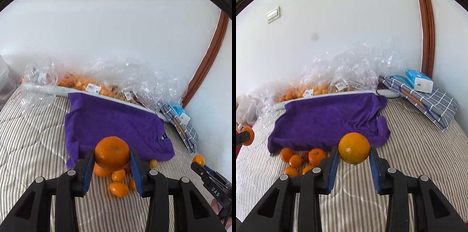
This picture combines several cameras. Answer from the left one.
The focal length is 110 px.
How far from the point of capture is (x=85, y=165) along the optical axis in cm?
8.2

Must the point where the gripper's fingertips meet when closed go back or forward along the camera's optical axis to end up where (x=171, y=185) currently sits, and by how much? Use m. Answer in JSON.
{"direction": "back", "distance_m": 0.065}

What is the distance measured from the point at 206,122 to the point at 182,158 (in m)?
0.372

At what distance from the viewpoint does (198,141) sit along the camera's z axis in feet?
1.861

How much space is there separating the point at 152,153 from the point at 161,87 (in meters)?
0.308

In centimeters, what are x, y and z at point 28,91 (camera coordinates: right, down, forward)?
(-25.4, -7.8, 23.9)

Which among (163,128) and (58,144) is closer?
(58,144)

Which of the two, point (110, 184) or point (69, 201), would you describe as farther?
point (110, 184)

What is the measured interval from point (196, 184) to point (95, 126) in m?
0.464

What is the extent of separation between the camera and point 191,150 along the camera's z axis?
432mm

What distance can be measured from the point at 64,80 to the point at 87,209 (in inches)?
16.95

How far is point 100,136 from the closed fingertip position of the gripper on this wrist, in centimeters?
17.5

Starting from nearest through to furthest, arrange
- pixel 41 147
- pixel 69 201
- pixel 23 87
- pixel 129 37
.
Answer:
1. pixel 69 201
2. pixel 41 147
3. pixel 23 87
4. pixel 129 37

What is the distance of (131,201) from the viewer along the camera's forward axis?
192mm

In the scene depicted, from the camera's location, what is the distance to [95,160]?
110mm

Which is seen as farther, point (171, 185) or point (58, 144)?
point (58, 144)

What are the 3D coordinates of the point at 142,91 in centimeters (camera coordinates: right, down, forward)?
(12.4, -11.7, 49.7)

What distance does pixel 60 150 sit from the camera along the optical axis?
223 mm

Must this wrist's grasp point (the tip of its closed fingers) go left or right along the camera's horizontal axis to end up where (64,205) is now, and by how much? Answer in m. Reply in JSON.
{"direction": "left", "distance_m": 0.023}

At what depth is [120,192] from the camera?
0.184 m

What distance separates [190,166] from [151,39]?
2.011 ft

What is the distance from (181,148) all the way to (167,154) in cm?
19.4

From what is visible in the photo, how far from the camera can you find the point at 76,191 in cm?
5.8

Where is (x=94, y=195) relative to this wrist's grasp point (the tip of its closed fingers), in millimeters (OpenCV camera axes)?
(-38, 119, 51)

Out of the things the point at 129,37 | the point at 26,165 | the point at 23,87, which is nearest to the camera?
the point at 26,165

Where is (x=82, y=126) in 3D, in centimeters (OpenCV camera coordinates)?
(-9.1, 2.9, 28.7)

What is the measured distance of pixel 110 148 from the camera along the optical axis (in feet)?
0.352
